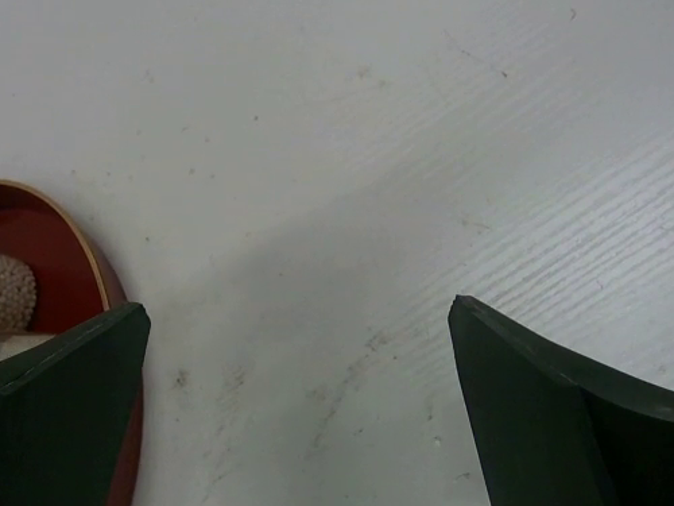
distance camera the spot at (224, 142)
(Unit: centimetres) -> 28.2 cm.
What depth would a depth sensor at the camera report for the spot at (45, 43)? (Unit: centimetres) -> 37.9 cm.
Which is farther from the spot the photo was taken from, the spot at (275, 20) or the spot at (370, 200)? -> The spot at (275, 20).
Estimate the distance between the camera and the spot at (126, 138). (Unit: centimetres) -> 31.3 cm.
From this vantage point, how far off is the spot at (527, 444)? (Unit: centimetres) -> 9.8 cm.
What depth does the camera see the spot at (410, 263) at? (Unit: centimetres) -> 22.3 cm.
